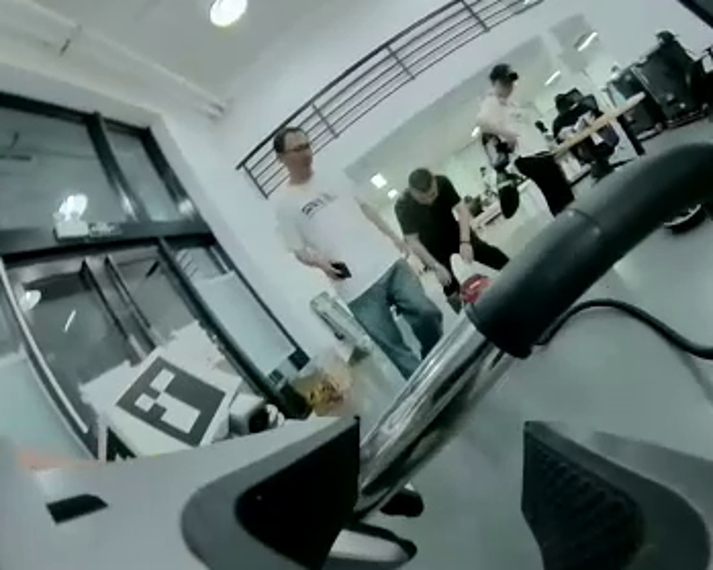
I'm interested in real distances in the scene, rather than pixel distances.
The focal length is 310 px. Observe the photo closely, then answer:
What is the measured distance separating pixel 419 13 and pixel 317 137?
2702mm

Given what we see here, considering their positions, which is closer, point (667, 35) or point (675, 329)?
point (675, 329)

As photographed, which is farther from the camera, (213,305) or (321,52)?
(321,52)

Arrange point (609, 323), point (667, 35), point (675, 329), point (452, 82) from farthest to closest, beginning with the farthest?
point (452, 82)
point (667, 35)
point (609, 323)
point (675, 329)

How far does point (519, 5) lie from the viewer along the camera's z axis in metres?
3.622

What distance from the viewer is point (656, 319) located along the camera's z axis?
873 mm

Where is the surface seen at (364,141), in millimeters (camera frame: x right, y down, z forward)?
(61, -2178, 4522)

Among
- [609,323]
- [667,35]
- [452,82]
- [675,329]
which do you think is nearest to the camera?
[675,329]

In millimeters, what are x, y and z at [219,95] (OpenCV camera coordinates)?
(-2594, -3320, 5047)

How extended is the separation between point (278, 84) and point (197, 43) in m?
1.503

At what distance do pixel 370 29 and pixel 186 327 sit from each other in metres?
5.035

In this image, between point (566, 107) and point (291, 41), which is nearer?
point (566, 107)

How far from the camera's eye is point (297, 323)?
4.063 meters

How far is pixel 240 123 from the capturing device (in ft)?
16.597

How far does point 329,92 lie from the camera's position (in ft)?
15.155

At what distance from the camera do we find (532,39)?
353.8cm

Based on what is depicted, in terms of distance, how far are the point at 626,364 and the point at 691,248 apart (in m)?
0.807

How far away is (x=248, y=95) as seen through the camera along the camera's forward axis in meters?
4.931

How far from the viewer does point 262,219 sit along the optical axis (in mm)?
4850

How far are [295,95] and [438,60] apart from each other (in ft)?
7.765

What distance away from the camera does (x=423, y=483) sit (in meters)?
1.294

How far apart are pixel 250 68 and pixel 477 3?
158.08 inches

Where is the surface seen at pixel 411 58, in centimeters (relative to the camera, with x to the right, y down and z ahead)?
(71.3, -362.2, 422.5)
